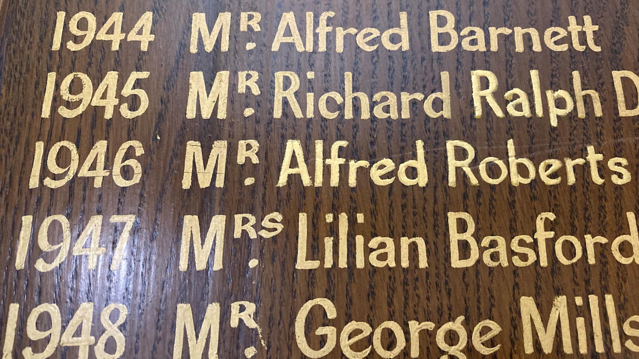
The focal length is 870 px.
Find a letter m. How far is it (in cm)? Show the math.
Position in the image: (549, 328)
Edge pixels: (521, 297), (570, 353)
Apparent size = sqrt((570 - 521)^2 + (353 - 297)^2) = 74 px
Real size ≈ 2.9 cm
Depth = focal length * real size / apparent size = 870 * 2.9 / 74 = 34.1 cm
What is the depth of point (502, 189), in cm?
35.5
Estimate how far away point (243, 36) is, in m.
0.379
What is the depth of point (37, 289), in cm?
34.4
